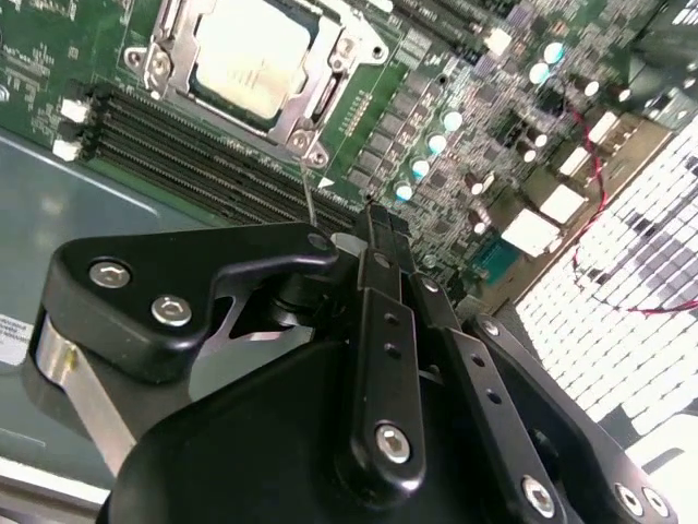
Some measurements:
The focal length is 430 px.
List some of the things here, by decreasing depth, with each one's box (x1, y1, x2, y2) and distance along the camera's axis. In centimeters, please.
black memory slot: [100, 130, 288, 223]; 22.9 cm
black memory slot: [107, 90, 356, 230]; 22.9 cm
black memory slot: [103, 115, 306, 221]; 21.5 cm
green computer motherboard: [0, 0, 658, 301]; 19.6 cm
red and black wire: [570, 109, 698, 315]; 19.6 cm
silver computer processor: [123, 0, 389, 167]; 18.9 cm

